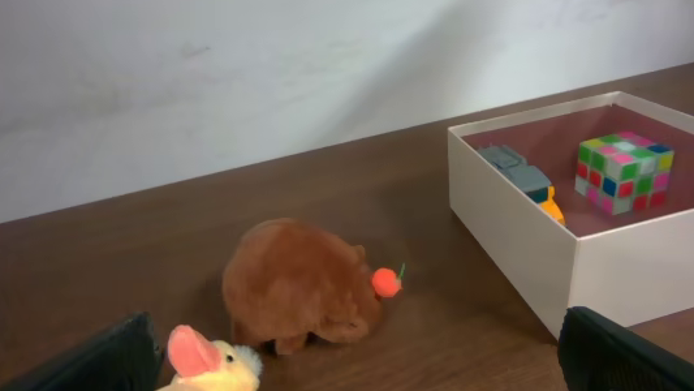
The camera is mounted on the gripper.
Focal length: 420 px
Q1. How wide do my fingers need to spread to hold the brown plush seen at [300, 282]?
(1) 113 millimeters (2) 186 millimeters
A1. (1) 113 millimeters

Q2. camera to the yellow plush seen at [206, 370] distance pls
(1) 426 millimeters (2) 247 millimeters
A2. (2) 247 millimeters

